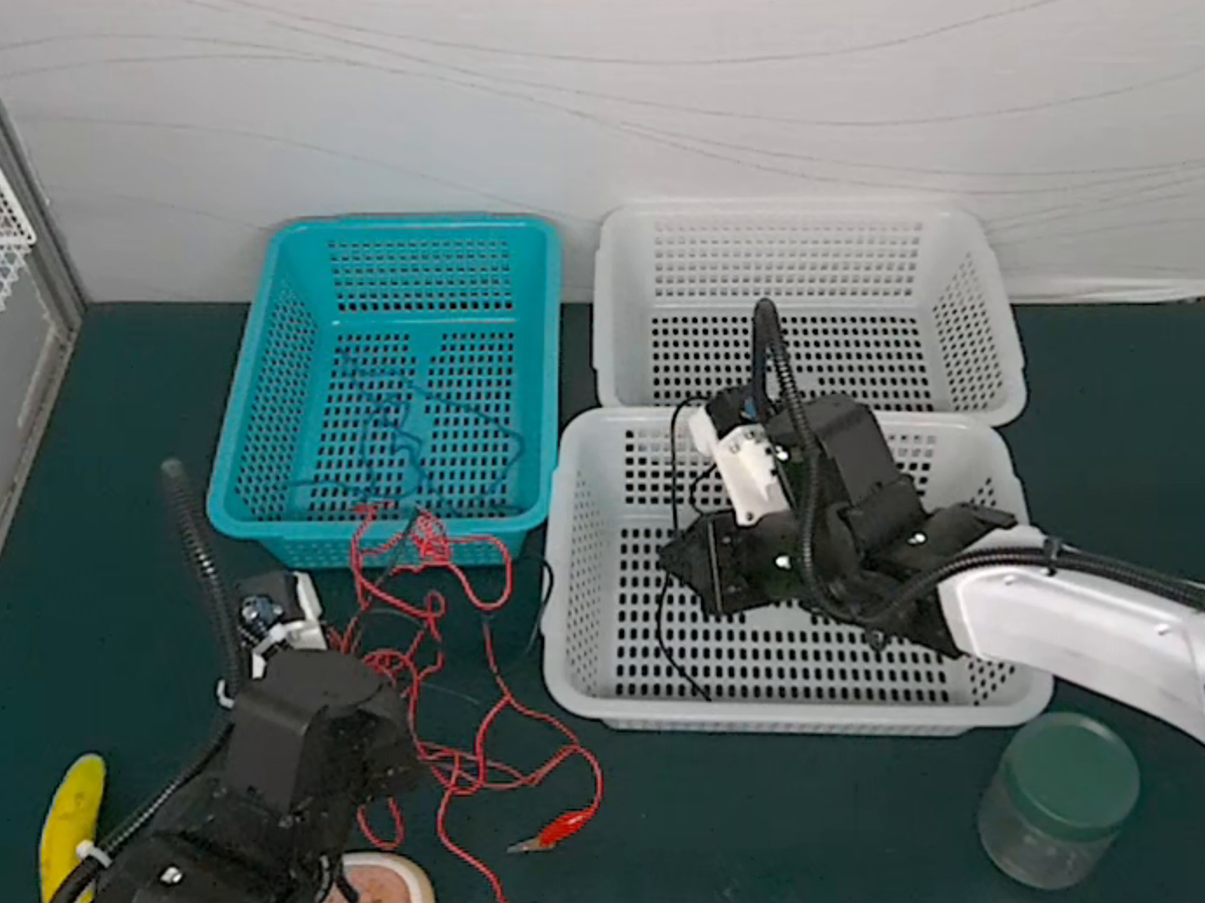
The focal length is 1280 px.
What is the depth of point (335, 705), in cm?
61.1
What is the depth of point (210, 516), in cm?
96.4
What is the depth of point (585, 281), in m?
1.126
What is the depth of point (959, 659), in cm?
69.1
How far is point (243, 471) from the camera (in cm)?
101.5
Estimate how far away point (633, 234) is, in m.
1.180
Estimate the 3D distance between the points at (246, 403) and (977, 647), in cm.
62.6
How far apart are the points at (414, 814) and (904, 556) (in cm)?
35.0
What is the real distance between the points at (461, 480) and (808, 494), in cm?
43.4
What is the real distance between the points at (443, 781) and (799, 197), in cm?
64.9
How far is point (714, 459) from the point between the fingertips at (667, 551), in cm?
10.3
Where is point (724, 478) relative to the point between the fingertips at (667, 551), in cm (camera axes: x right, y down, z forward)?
3.7, -5.7, -7.8
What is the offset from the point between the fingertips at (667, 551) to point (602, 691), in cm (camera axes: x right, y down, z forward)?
-4.8, 10.9, 3.6
